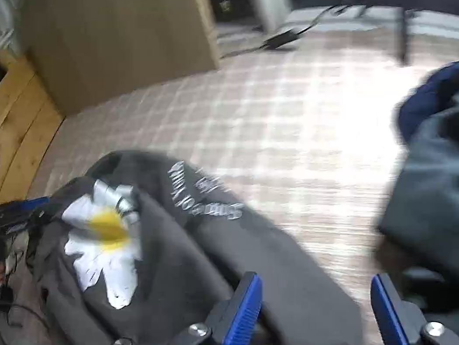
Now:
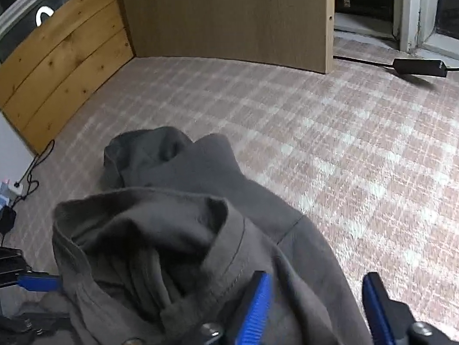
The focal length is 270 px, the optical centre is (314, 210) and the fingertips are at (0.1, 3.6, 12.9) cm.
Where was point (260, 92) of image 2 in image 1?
[179, 98]
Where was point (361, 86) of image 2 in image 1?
[245, 68]
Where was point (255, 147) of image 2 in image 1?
[188, 132]
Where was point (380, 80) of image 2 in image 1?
[258, 59]
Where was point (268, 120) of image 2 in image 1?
[191, 112]
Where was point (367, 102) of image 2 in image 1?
[252, 75]
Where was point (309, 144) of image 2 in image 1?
[222, 114]
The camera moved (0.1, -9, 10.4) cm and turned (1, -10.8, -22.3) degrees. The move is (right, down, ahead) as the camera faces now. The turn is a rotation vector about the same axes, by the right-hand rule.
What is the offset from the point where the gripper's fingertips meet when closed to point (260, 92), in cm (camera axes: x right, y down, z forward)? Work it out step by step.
Match in image 1: (179, 98)
Lens distortion: too large to triangulate
Depth by eye ≈ 30.1 cm
Right of the camera ≈ -6.6 cm
Down from the camera ≈ -14.2 cm
Offset = (right, down, depth) − fingertips = (-6.6, -14.2, 30.1) − (0.1, 3.6, 12.9) = (-6.7, -17.8, 17.2) cm
Is that point where the fingertips would close? no
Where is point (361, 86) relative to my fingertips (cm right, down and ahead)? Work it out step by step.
Match in image 1: (245, 68)
Lens distortion: too large to triangulate
Depth by eye ≈ 28.5 cm
Right of the camera ≈ 5.3 cm
Down from the camera ≈ -14.3 cm
Offset = (right, down, depth) − fingertips = (5.3, -14.3, 28.5) − (0.1, 3.6, 12.9) = (5.2, -17.9, 15.6) cm
Is that point where the fingertips would close? no
